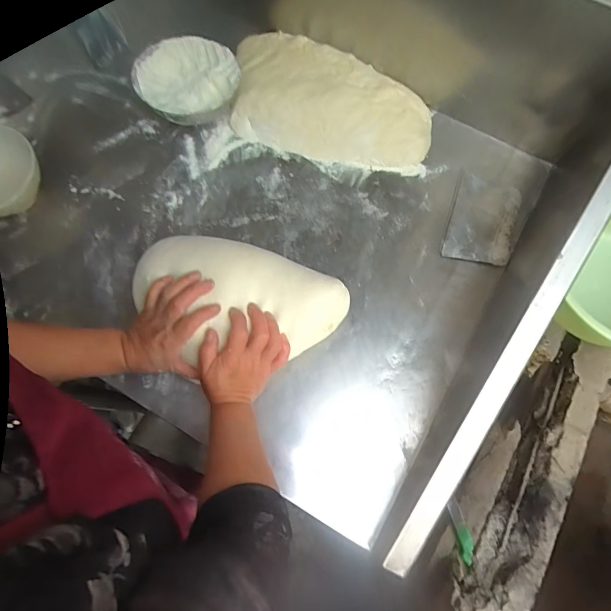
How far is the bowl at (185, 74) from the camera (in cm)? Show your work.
Opposite edges: (131, 79), (240, 79)
Real size ≈ 20.3 cm
Size in pixels = 240 − 131 = 109 px
Focal length ≈ 390 px
Depth = focal length × real size / size in pixels = 390 × 20.3 / 109 = 72.6 cm
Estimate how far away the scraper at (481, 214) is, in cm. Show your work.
Opposite edges: (491, 183), (469, 261)
Real size ≈ 13.9 cm
Size in pixels = √((491 − 469)² + (261 − 183)²) = 81 px
Depth = focal length × real size / size in pixels = 390 × 13.9 / 81 = 66.9 cm
